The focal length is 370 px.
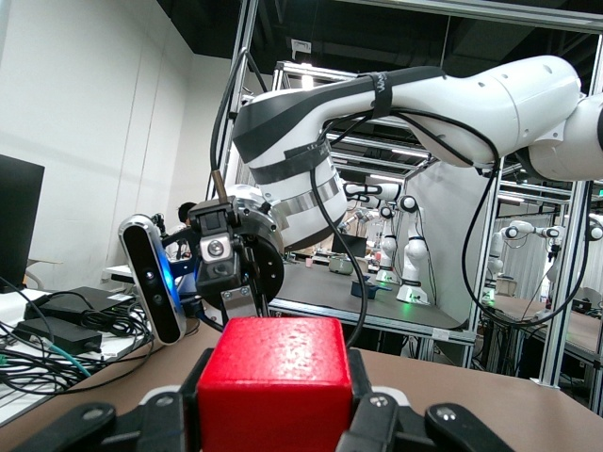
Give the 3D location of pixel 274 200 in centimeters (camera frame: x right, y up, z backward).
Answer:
(-3.6, 3.6, -43.9)

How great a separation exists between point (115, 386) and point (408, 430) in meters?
0.746

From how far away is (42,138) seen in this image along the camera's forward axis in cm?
243.8

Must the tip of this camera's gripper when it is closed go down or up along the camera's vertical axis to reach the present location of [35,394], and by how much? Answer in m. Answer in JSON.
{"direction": "down", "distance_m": 0.218}

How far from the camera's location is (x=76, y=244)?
9.617ft

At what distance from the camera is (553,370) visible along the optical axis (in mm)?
1110

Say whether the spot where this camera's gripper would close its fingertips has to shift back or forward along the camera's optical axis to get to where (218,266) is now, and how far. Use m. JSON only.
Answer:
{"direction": "forward", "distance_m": 0.139}

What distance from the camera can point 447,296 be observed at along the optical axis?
2.175m

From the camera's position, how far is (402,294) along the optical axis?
2403 millimetres

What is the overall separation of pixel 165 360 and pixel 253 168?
62.3 centimetres

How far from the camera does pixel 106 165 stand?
3125mm

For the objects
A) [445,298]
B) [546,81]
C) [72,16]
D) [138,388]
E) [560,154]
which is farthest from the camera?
[72,16]

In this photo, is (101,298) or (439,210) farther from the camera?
(439,210)

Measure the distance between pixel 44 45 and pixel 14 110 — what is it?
0.482 m

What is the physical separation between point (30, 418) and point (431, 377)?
0.937 metres

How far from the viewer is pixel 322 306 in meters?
1.843

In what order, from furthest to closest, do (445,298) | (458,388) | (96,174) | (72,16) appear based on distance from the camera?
(96,174) > (72,16) > (445,298) > (458,388)

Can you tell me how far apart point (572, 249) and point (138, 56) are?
3.566 m

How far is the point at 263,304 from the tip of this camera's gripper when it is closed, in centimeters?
19.8

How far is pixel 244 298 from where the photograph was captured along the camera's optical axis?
12.76 inches

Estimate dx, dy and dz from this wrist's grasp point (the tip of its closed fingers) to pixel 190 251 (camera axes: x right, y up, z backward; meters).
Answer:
(-0.095, 0.042, -0.175)

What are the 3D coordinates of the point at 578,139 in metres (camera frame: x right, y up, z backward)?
(0.346, 0.114, -0.456)

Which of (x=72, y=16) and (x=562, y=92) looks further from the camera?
(x=72, y=16)

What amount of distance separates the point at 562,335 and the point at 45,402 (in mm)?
1320

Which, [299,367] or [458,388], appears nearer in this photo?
[299,367]

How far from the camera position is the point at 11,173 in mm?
851

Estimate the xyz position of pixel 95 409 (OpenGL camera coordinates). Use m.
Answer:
(-0.062, -0.053, -0.108)
